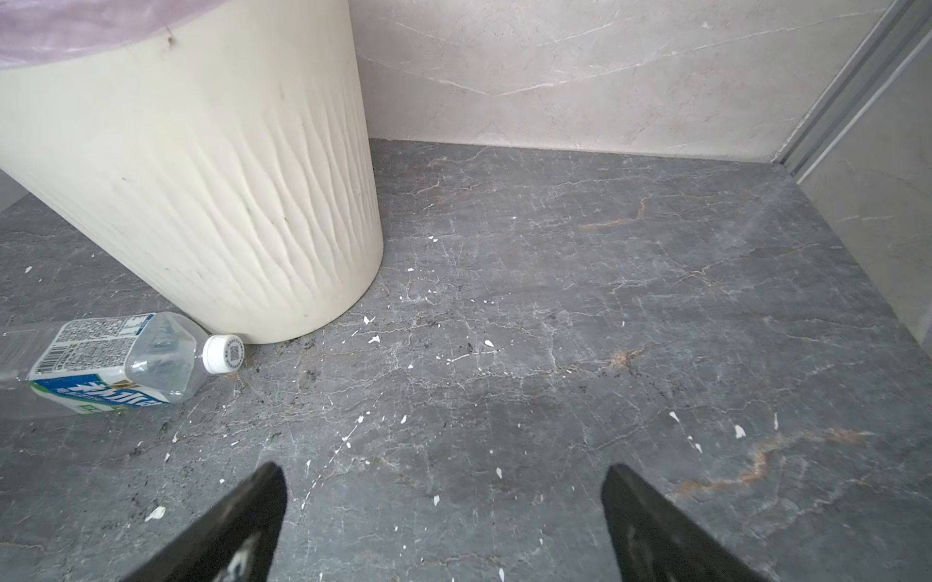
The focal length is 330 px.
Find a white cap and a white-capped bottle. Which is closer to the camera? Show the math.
White cap: pixel (221, 354), depth ≈ 26.6 cm
White-capped bottle: pixel (98, 364), depth ≈ 24.2 cm
Comparison: 24.2 < 26.6
Answer: white-capped bottle
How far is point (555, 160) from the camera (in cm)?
49.1
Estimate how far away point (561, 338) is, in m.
0.31
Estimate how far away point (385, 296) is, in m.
0.35
